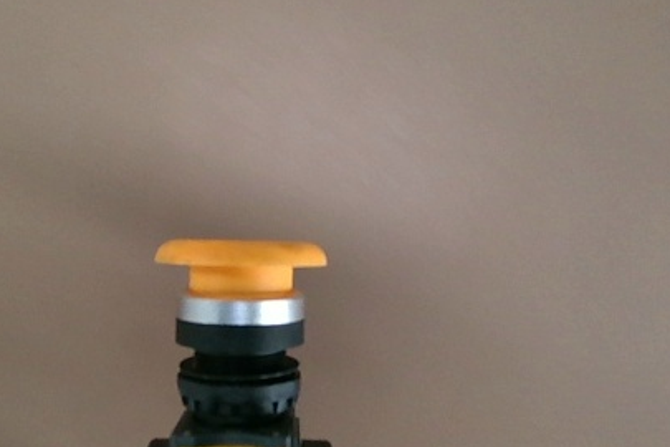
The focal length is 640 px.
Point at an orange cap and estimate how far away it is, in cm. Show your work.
Pixel: (227, 269)
Edge pixels: (240, 240), (240, 298)
Size in the image = 298 - 240 = 58 px
Actual size ≈ 1.3 cm
Distance from the camera = focal length × actual size / size in the image = 640 × 1.3 / 58 = 14.3 cm
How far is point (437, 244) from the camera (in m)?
0.395
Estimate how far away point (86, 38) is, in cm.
37.9
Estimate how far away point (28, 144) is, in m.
0.388
